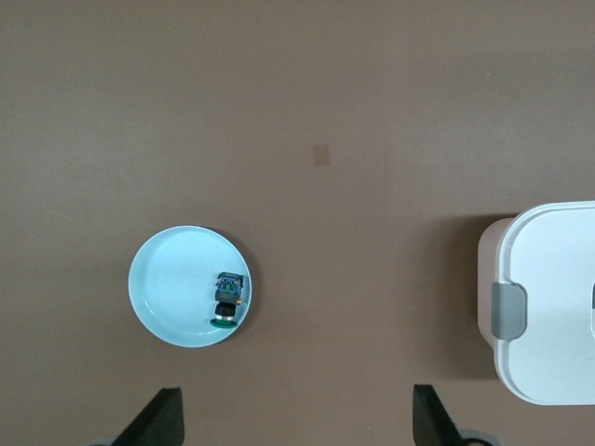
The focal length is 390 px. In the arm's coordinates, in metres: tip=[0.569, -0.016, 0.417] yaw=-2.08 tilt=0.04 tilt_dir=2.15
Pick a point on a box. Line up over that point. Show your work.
Box: pixel (573, 301)
Where the gripper would land: (323, 251)
Offset right in the picture ~ 0.283 m
Offset up in the picture ~ -0.040 m
Picture right, in the arm's axes = (cos(yaw), sin(yaw)) = (cos(-2.08), sin(-2.08)) = (-0.487, -0.873)
Picture up, in the arm's axes = (-sin(yaw), cos(yaw)) = (0.873, -0.487)
Move = offset right * picture right + offset up * picture up = 0.283 * (-0.487, -0.873) + (-0.040) * (0.873, -0.487) = (-0.173, -0.228) m
Target = tip + move = (0.569, -0.016) + (-0.173, -0.228) = (0.396, -0.244) m
Distance to move = sqrt((-0.173)**2 + (-0.228)**2) = 0.286 m
Already lined up (within 0.02 m)? 0.286 >= 0.02, so no
